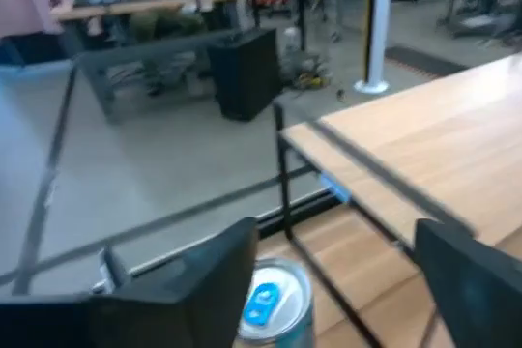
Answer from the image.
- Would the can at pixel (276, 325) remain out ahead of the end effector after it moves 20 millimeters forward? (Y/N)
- Y.
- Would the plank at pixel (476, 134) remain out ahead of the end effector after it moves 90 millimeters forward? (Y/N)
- Y.
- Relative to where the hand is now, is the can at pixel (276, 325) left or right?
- Left.
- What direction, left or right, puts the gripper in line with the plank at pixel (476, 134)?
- Right.
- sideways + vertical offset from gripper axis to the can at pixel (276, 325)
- Left: 29 millimeters and down: 91 millimeters.
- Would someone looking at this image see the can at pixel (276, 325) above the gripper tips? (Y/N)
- N.
